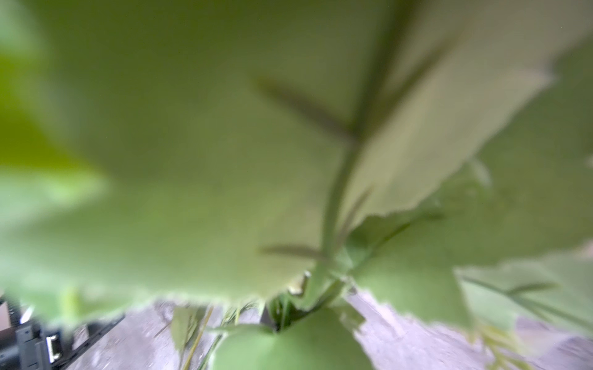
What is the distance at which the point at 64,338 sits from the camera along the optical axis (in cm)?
25.4

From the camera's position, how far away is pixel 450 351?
14.71 inches

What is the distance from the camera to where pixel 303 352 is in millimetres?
60

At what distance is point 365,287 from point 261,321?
39mm

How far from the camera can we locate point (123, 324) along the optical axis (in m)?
0.523

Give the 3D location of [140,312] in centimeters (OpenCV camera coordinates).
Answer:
(-36.7, 32.1, 53.9)

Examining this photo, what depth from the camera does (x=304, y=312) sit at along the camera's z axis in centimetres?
7.3

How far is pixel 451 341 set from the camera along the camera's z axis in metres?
0.384

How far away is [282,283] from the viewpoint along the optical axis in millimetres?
61

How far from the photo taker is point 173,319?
48.8 centimetres

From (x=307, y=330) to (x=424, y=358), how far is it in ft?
1.533

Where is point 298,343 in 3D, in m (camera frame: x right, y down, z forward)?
(0.005, 0.047, 0.063)

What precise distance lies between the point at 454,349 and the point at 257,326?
49.5 cm

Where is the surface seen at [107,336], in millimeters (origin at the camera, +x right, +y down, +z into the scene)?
(-427, 357, 506)

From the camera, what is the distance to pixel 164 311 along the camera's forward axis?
20.93 inches
